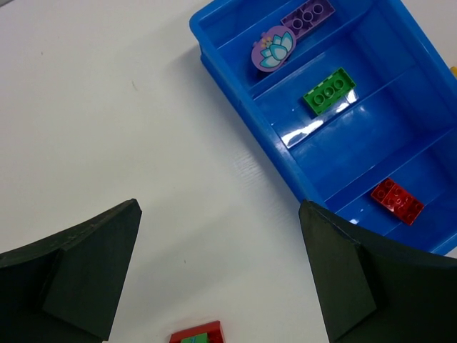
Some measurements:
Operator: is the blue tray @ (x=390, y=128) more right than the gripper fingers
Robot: yes
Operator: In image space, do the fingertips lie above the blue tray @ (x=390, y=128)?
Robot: no
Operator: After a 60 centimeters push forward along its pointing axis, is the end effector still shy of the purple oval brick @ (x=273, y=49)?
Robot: no
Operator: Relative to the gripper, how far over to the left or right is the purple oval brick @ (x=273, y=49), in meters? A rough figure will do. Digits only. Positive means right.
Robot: 0.06
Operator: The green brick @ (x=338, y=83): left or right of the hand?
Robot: right
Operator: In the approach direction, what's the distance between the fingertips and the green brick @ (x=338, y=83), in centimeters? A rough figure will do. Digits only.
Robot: 23
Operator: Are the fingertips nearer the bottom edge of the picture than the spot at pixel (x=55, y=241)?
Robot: no
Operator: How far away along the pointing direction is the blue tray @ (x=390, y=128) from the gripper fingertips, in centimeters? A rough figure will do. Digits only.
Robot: 19
